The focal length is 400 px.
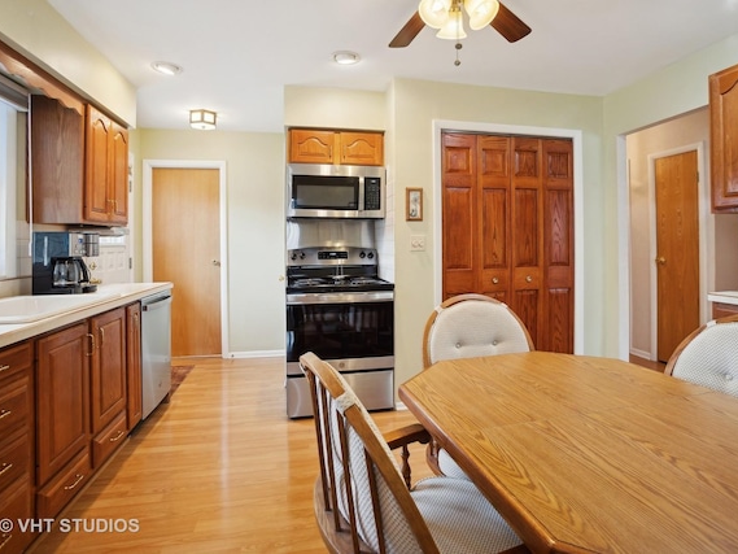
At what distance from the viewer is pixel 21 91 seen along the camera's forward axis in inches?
90.8

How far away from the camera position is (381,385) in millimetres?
2959

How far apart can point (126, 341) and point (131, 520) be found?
101 cm

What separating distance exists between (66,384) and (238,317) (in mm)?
2615

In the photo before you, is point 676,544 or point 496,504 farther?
point 496,504

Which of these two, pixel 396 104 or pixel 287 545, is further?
pixel 396 104

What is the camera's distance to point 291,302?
278cm

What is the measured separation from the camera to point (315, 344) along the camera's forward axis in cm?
286

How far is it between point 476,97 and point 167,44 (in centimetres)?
214

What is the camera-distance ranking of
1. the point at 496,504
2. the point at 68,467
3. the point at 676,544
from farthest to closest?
the point at 68,467
the point at 496,504
the point at 676,544

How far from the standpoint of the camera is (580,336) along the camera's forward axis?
10.8ft

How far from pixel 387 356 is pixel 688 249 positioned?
3008 millimetres

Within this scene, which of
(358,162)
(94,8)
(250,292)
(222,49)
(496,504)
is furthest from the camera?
(250,292)

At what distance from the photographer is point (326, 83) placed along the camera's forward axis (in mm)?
3004

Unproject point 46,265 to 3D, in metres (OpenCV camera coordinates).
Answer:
(-1.88, -0.07, 2.36)

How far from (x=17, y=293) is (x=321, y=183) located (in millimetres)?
1987

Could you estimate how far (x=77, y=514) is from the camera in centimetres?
177

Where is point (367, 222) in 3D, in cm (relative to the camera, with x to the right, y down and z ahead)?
(-1, -48, 354)

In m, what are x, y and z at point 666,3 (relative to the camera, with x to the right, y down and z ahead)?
(1.53, -1.41, 2.08)

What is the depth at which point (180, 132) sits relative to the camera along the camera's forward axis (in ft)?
13.8

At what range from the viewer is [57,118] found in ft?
7.83

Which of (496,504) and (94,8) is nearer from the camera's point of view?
(496,504)

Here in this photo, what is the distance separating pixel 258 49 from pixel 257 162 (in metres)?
1.91
